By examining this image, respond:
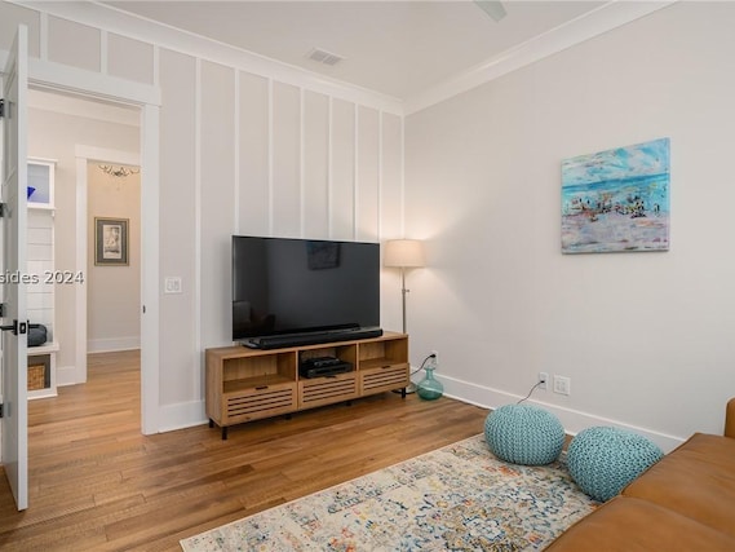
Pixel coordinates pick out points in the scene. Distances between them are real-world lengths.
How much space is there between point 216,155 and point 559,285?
8.92 feet

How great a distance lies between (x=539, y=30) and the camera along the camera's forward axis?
9.93ft

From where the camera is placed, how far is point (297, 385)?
334 cm

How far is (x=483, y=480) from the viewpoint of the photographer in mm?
2350

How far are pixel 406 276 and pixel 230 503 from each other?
274 cm

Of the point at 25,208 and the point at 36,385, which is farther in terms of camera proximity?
the point at 36,385

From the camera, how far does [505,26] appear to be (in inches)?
118

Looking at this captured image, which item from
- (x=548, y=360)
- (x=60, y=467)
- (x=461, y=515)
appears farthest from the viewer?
(x=548, y=360)

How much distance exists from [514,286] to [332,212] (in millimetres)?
1710

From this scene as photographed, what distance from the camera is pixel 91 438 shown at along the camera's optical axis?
10.1 ft

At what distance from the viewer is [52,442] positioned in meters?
3.01

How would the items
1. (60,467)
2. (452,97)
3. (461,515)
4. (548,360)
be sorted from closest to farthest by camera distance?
(461,515)
(60,467)
(548,360)
(452,97)

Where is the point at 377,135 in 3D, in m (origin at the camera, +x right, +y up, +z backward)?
(0.11, 1.37, -4.31)

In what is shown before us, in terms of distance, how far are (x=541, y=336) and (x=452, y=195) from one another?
1475 millimetres

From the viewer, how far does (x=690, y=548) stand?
43.7 inches

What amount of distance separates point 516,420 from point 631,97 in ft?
6.93

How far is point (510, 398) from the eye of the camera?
11.3 feet

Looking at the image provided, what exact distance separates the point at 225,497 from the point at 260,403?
0.94m

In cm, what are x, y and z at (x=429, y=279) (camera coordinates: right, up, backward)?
(60, -4, -421)

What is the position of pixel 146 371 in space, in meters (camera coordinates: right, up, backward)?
(-1.53, -0.67, -3.15)

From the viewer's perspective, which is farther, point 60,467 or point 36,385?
point 36,385

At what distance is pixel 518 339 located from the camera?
3.39 meters
